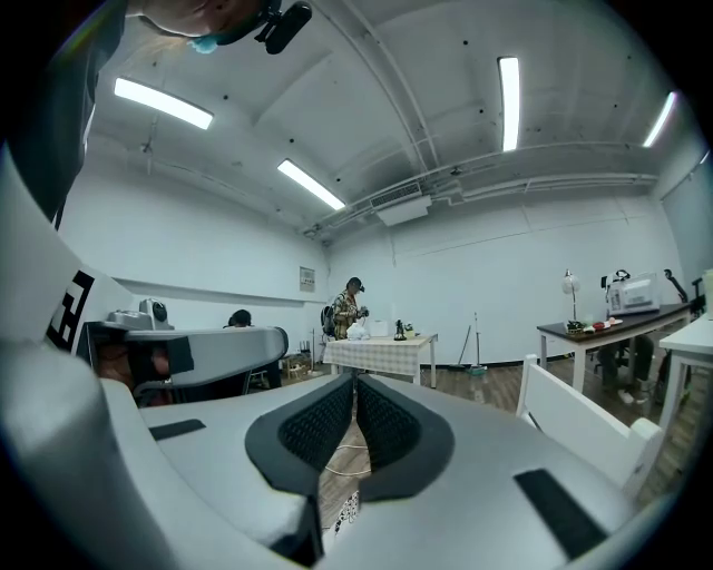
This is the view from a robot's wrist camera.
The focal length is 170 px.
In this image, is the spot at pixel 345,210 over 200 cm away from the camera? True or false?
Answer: true
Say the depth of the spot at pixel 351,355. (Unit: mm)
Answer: Its depth is about 1625 mm.
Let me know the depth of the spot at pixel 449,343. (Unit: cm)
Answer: The spot at pixel 449,343 sits about 264.1 cm away.
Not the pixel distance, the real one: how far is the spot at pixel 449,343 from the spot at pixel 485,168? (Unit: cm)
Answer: Just about 307.0 cm.
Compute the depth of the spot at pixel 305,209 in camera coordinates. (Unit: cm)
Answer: Around 333.1 cm.
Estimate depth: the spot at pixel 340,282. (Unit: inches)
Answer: Roughly 162.7 in.
